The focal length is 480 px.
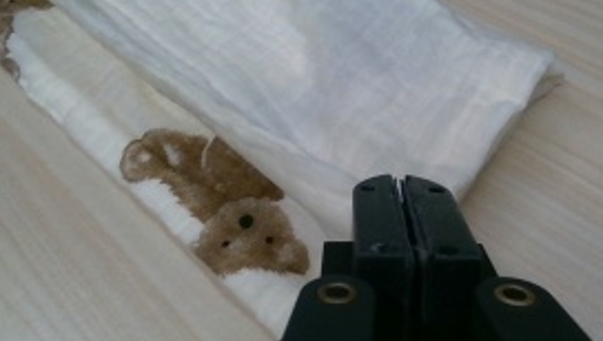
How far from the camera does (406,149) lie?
160mm

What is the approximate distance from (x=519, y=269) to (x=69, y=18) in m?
0.219

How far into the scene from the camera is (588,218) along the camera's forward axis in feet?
0.455

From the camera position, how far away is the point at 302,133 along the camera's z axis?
6.82 inches

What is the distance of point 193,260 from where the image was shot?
154 millimetres

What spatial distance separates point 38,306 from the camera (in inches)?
6.07

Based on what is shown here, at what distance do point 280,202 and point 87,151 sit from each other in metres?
0.079

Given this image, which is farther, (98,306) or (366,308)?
(98,306)

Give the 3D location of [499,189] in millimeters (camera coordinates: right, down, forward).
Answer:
(64, 6, 149)

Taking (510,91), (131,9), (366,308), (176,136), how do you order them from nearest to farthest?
(366,308) → (510,91) → (176,136) → (131,9)

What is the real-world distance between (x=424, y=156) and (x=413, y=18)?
0.064 metres

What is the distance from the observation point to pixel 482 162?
15.1cm

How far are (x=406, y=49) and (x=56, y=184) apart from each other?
13.7 cm

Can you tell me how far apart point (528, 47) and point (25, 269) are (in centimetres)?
18.9

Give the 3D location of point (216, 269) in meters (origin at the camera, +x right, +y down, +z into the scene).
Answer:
(-0.026, 0.030, 0.151)

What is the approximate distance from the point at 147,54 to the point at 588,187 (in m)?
0.174

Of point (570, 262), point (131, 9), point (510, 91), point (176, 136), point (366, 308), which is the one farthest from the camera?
point (131, 9)

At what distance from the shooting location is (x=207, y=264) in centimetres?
15.2

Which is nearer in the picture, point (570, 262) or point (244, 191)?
point (570, 262)

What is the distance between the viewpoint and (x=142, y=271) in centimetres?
15.5

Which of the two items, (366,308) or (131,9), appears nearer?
(366,308)

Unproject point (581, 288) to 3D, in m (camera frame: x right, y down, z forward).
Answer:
(0.079, 0.034, 0.128)

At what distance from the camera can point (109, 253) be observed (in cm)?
16.0
